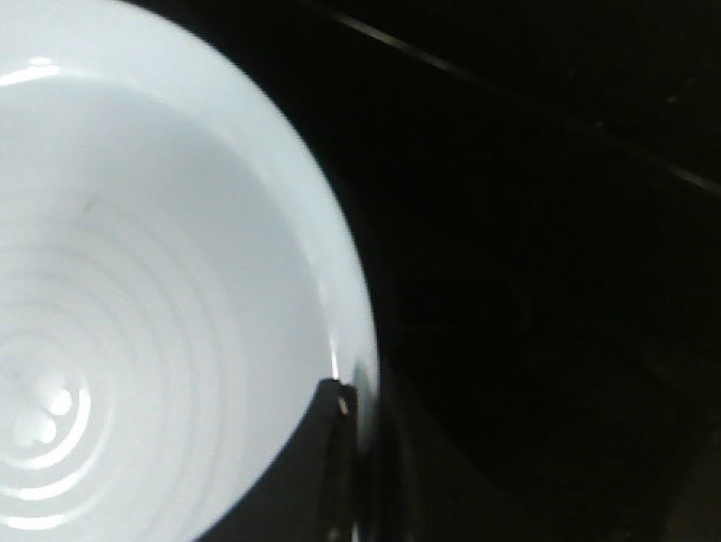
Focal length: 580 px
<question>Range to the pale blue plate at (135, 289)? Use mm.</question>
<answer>136 mm</answer>
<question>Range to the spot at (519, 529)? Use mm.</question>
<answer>66 mm</answer>
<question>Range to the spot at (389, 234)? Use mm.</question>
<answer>135 mm</answer>
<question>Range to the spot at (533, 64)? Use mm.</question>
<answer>133 mm</answer>
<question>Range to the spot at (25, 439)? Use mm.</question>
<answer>137 mm</answer>
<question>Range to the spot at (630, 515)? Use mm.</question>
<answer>121 mm</answer>
